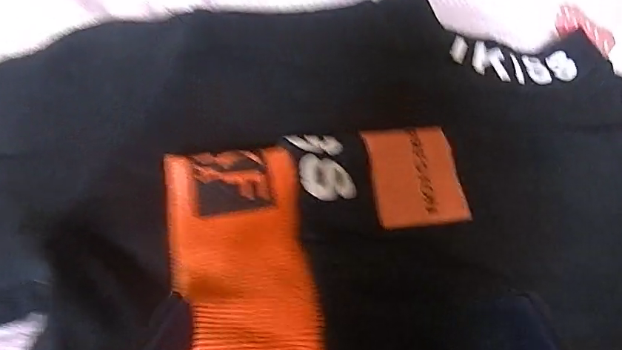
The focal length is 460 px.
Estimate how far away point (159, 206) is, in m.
0.163
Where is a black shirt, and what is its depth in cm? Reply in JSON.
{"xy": [536, 245], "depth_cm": 18.7}
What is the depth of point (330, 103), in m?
0.207
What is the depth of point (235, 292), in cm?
14.5
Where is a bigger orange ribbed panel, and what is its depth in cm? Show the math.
Position in the image: (246, 273)
Opposite edges: (171, 273), (306, 258)
Size in the image = sqrt((306 - 171)^2 + (273 - 258)^2) = 136 px
Real size ≈ 4.9 cm
Distance from the camera = focal length * real size / size in the image = 460 * 4.9 / 136 = 16.6 cm
